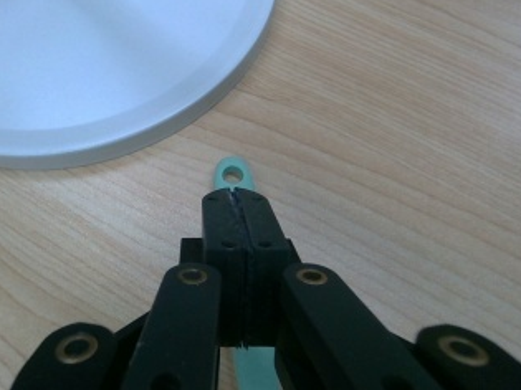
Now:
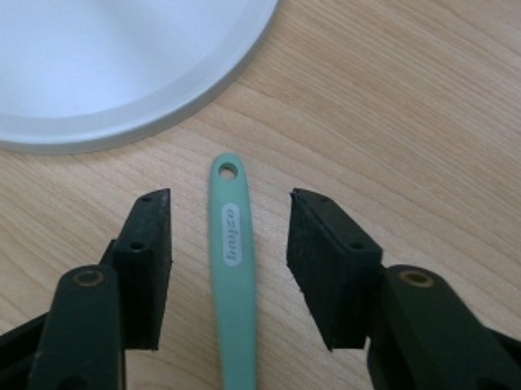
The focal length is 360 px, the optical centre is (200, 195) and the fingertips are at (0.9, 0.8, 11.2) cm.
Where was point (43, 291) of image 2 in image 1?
[34, 317]
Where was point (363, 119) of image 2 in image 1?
[370, 118]
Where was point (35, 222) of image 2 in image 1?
[25, 241]
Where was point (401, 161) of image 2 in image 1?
[416, 156]
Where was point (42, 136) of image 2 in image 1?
[34, 148]
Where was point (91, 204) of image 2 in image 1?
[87, 218]
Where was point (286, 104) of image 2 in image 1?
[289, 107]
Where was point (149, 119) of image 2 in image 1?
[147, 126]
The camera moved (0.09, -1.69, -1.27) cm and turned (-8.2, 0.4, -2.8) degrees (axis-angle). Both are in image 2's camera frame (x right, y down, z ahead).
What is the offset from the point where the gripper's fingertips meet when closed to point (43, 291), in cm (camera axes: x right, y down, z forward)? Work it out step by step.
In image 1: (34, 317)
Lens distortion: small
Without the rotation = (34, 317) rotated by (8.2, -0.4, 2.8) degrees = (33, 254)
Shift in y = 254 − 291 = -37 px
Pixels from centre = 254 − 195 = 59 px
Depth = (focal length × move down − pixels from centre × move ahead) / shift = (360 × (-1.69) − 59 × (-1.27)) / (-37) = (-608.4 − (-74.93)) / (-37) = -533.47 / (-37) = 14.4 cm
Right of the camera = (x − centre x) × depth / focal length = (43 − 200) × 14.4 / 360 = -6.3 cm
Down from the camera = (y − centre y) × depth / focal length = (291 − 195) × 14.4 / 360 = 3.8 cm
From the fingertips = (right, down, depth) − fingertips = (-6.3, 3.8, 14.4) − (0.9, 0.8, 11.2) = (-7.2, 3.0, 3.2) cm
Would the fingertips close on that exact spot? no
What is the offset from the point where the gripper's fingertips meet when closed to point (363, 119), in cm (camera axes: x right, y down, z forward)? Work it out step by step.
In image 1: (370, 118)
Lens distortion: small
Without the rotation = (370, 118) rotated by (8.2, -0.4, 2.8) degrees = (379, 71)
Shift in y = 71 − 119 = -48 px
Pixels from centre = 71 − 195 = -124 px
Depth = (focal length × move down − pixels from centre × move ahead) / shift = (360 × (-1.69) − (-124) × (-1.27)) / (-48) = (-608.4 − 157.48) / (-48) = -765.88 / (-48) = 16.0 cm
Right of the camera = (x − centre x) × depth / focal length = (363 − 200) × 16.0 / 360 = 7.2 cm
Down from the camera = (y − centre y) × depth / focal length = (119 − 195) × 16.0 / 360 = -3.4 cm
From the fingertips = (right, down, depth) − fingertips = (7.2, -3.4, 16.0) − (0.9, 0.8, 11.2) = (6.3, -4.2, 4.8) cm
Would the fingertips close on that exact spot? no
